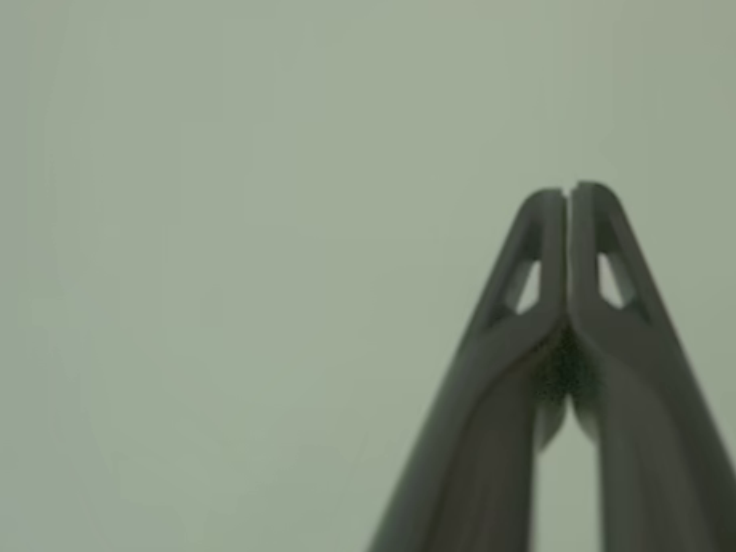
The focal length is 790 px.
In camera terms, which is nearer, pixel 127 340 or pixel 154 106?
pixel 154 106

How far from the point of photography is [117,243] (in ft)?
2.06

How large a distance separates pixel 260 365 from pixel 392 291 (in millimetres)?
130

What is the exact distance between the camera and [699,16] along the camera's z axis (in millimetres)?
507

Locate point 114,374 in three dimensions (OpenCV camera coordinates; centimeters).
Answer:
(-20.0, 7.6, 71.4)

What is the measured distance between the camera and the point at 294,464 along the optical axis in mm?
782

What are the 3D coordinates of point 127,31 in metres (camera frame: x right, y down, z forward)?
(-0.148, -0.154, 0.522)

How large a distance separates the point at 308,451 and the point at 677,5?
19.78 inches

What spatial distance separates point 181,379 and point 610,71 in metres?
0.43

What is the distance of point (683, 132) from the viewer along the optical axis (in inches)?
22.39

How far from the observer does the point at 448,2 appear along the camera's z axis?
513 mm

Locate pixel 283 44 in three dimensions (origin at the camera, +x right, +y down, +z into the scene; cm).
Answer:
(-5.5, -15.2, 52.7)

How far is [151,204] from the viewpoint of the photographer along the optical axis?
1.982 ft

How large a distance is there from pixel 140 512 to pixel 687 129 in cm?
60.6

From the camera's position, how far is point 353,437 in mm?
752

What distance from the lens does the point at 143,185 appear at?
1.949 ft

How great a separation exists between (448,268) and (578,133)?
0.486 feet

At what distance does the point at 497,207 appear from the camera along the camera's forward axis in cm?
60.0

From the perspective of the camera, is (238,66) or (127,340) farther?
(127,340)

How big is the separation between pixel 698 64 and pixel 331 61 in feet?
0.85
